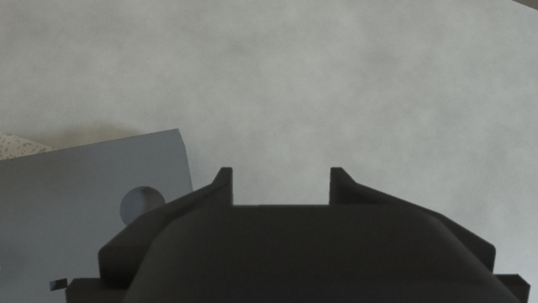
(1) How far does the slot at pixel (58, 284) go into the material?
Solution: about 1.1 centimetres
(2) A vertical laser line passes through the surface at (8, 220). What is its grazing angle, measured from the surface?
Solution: about 90 degrees
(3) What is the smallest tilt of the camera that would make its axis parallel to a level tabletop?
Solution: about 76 degrees
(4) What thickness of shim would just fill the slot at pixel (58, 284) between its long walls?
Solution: about 0.5 centimetres
